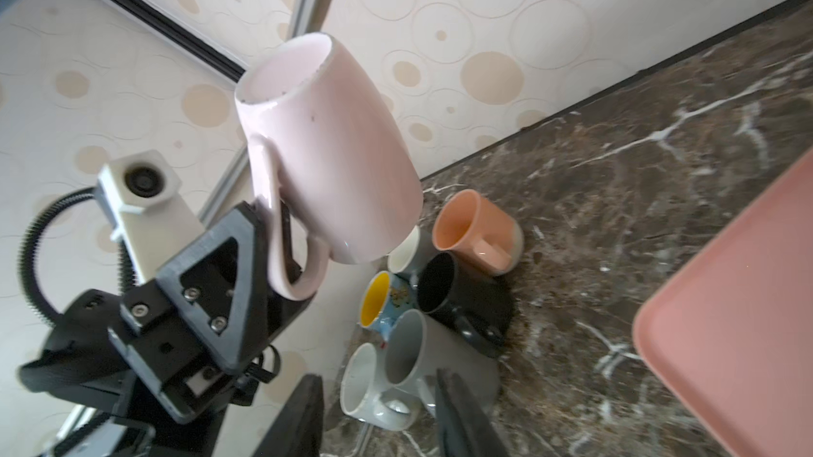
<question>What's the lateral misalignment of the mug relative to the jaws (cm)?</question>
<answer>left 2.1</answer>
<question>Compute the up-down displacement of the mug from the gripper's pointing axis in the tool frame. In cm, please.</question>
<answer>up 4.2</answer>
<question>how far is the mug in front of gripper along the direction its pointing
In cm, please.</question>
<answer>7.6</answer>
